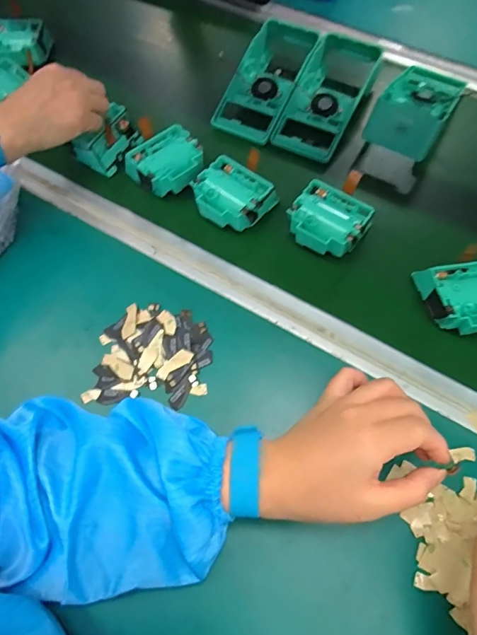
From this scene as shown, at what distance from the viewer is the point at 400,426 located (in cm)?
29.1

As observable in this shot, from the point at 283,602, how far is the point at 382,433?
0.161m

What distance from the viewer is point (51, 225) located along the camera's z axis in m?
0.481

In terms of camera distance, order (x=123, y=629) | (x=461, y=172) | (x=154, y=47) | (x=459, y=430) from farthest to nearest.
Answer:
(x=154, y=47)
(x=461, y=172)
(x=459, y=430)
(x=123, y=629)

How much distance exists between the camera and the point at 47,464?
0.296 m

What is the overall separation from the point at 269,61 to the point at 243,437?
21.07 inches

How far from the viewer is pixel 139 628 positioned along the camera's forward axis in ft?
1.055

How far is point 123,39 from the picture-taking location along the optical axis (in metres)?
0.732

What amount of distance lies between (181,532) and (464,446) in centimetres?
25.1

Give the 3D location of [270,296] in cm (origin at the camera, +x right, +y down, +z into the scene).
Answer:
(3.3, -2.2, 44.0)

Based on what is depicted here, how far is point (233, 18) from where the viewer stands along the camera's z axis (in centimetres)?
71.9

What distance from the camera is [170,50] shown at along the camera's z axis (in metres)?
0.741

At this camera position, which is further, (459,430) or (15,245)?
(15,245)

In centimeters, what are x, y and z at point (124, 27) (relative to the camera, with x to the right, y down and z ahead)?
(-19.7, -50.0, 73.5)

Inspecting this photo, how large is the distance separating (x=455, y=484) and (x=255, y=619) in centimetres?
19.4

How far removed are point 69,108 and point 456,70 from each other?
1.717 feet

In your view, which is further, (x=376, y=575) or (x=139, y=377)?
(x=139, y=377)

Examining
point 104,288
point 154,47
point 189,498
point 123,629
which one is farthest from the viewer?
point 154,47

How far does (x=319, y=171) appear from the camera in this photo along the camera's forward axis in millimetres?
525

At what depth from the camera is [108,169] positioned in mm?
516

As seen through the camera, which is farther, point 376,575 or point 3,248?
point 3,248

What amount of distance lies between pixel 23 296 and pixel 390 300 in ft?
1.275

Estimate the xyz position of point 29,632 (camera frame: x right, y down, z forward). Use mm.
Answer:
(-122, 184, 248)
